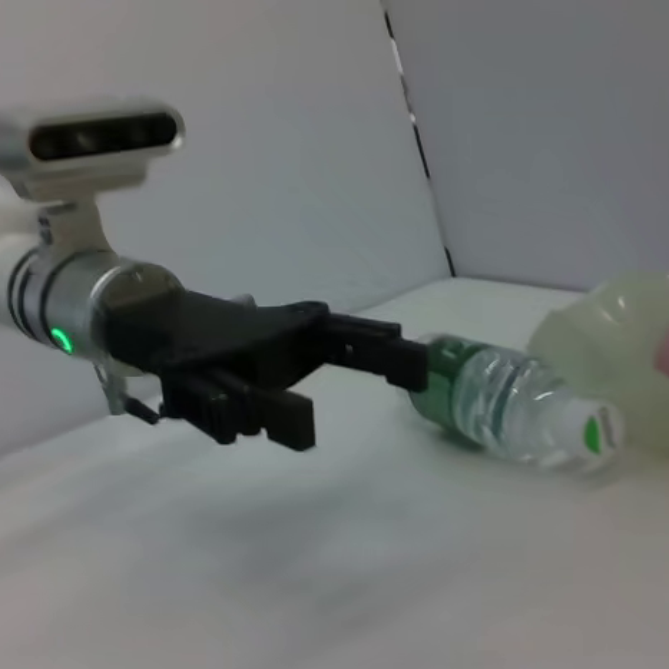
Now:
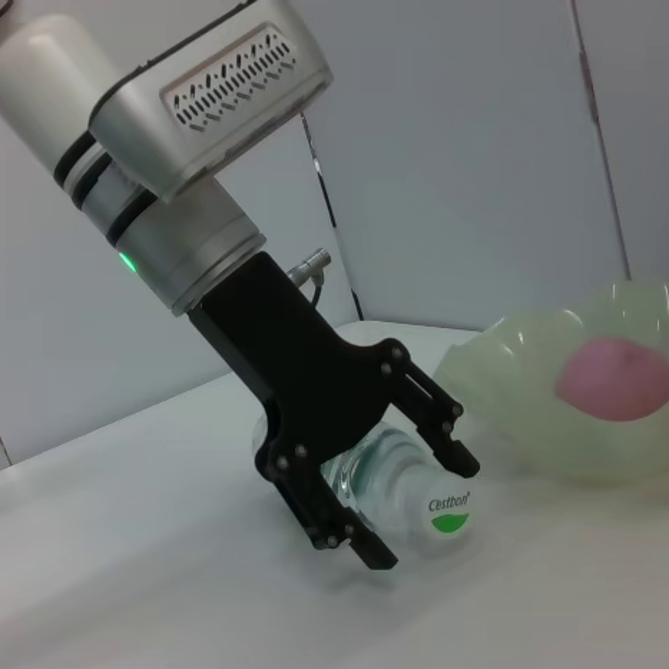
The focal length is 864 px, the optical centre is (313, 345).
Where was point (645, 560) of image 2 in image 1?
out of view
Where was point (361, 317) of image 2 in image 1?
[453, 273]
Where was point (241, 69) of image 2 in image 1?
moved
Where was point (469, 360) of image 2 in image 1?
[567, 325]
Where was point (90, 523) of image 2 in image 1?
[193, 467]
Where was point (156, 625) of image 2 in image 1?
[257, 567]
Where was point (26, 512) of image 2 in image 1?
[133, 453]
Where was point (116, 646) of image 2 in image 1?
[220, 584]
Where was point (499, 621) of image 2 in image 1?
[588, 584]
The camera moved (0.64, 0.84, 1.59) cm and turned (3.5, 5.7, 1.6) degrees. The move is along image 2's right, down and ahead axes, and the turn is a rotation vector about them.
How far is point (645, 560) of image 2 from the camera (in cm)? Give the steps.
Match in image 1: out of view, so can't triangulate
Estimated depth ≈ 38.0 cm
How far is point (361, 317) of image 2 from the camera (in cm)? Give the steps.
Match in image 1: (453, 273)
Lens distortion: small
Without the rotation = (453, 273) rotated by (-3.5, -5.7, -1.6) degrees = (364, 324)
Disparity in y = 324 − 317 = 7 px, too small to triangulate
Estimated depth ≈ 96.7 cm
